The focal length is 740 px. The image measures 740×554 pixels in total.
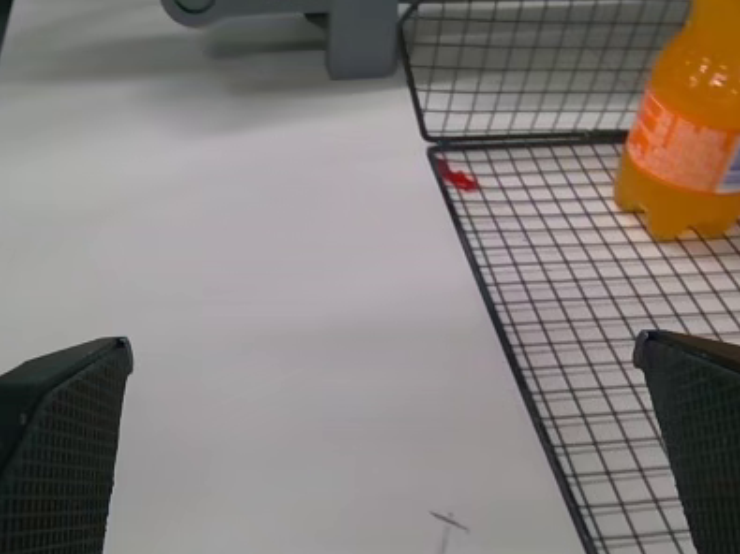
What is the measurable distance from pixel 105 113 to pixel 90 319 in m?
0.17

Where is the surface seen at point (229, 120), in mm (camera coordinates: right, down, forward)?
(-82, -90, 428)

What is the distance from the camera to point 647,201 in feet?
1.19

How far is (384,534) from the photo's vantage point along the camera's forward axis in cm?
24.0

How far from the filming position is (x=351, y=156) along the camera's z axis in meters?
0.41

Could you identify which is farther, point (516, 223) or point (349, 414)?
point (516, 223)

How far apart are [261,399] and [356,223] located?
119mm

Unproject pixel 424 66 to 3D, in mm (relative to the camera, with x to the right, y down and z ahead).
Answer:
(34, -134, 484)

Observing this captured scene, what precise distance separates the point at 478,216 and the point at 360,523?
0.18 metres

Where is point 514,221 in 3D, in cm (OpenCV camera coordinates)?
(7.1, -2.7, 37.4)

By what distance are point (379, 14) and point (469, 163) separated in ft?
0.38

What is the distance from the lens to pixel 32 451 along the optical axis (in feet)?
0.22

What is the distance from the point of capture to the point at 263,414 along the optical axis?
10.68 inches

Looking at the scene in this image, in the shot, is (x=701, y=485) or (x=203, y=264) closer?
(x=701, y=485)

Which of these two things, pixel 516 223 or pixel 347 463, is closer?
pixel 347 463

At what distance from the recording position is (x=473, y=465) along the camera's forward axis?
0.26 m

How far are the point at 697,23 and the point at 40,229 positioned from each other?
305 millimetres

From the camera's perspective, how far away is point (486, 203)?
15.11 inches

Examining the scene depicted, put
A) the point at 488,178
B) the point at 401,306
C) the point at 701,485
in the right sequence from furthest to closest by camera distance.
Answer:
the point at 488,178 > the point at 401,306 > the point at 701,485

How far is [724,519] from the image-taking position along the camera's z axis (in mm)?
84

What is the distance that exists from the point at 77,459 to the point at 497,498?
7.86 inches

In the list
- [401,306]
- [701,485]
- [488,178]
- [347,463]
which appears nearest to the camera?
[701,485]

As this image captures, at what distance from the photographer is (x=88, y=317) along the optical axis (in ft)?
1.00
